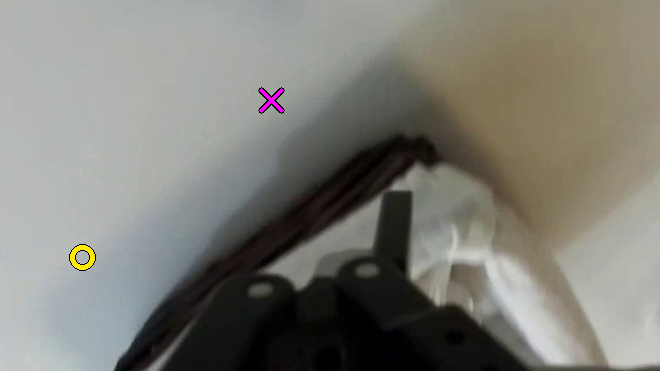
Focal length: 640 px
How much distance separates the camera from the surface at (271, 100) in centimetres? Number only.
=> 25.9
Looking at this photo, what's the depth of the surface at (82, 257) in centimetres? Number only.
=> 28.2
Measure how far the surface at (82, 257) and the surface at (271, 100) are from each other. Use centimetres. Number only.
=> 10.2
